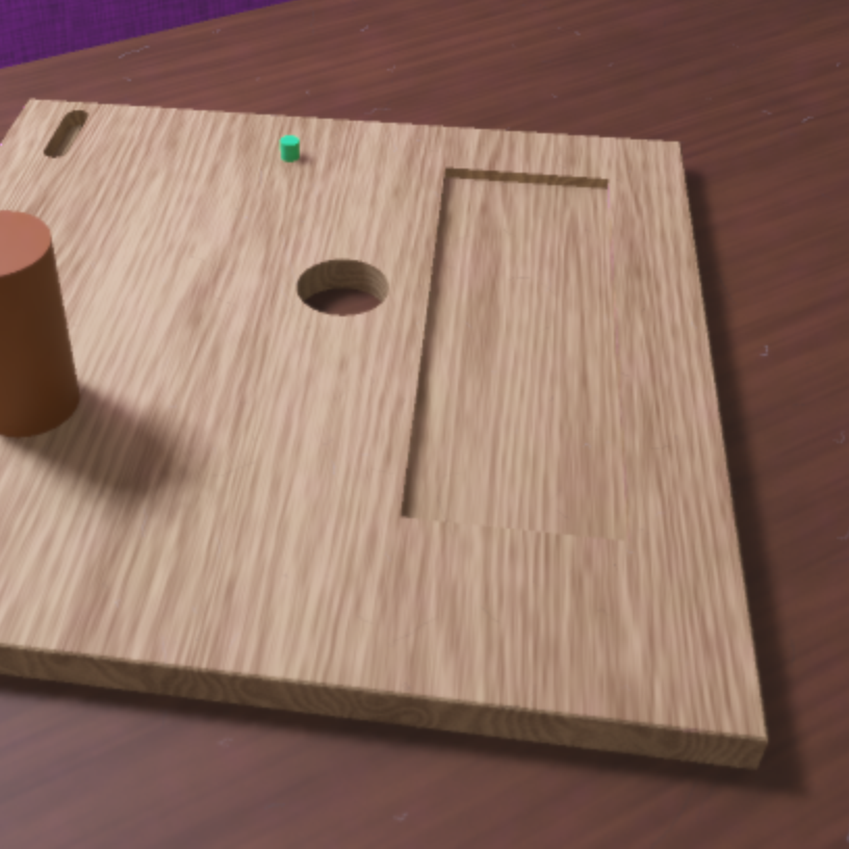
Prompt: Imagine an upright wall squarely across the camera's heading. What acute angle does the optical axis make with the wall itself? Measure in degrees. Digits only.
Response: 46

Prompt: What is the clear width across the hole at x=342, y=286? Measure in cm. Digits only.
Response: 2.5

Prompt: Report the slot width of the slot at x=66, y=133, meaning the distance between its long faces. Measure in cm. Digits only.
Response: 0.8

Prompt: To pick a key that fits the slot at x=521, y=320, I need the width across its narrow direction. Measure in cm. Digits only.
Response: 4.9

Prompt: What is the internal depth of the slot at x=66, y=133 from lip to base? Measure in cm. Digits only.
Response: 0.6

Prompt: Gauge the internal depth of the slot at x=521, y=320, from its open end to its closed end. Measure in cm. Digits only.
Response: 0.4

